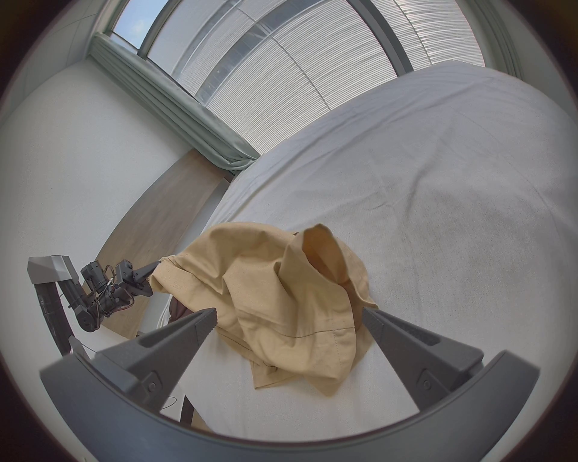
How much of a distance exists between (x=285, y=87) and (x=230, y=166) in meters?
0.77

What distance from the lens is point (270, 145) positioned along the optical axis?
124.8 cm

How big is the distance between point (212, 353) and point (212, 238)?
0.27m

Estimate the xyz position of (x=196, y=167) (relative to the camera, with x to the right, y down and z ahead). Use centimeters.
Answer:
(-77.6, -53.3, 113.6)

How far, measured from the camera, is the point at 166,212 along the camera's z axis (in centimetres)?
87.9

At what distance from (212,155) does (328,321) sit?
143.3 cm

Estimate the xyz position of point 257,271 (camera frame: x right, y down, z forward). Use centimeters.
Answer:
(-3.9, 5.0, 18.9)

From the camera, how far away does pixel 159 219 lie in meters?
0.83

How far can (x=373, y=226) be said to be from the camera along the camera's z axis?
22.0 centimetres

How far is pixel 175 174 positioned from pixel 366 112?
4.182 ft

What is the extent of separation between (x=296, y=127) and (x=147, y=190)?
3.912 ft

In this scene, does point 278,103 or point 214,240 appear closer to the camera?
point 214,240

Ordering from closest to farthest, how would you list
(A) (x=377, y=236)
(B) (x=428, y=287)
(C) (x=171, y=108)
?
(B) (x=428, y=287)
(A) (x=377, y=236)
(C) (x=171, y=108)

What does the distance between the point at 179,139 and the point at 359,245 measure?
1604 millimetres

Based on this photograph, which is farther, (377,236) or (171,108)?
(171,108)

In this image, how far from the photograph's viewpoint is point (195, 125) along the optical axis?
990 millimetres

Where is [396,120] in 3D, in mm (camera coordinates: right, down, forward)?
(306, -317, 328)

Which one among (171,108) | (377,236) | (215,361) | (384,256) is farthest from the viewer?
(171,108)

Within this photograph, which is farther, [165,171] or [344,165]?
[165,171]

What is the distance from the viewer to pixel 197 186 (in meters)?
1.11

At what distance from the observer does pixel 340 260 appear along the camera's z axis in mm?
142

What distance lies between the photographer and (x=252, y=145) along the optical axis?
4.141 feet

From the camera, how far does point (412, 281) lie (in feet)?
0.47
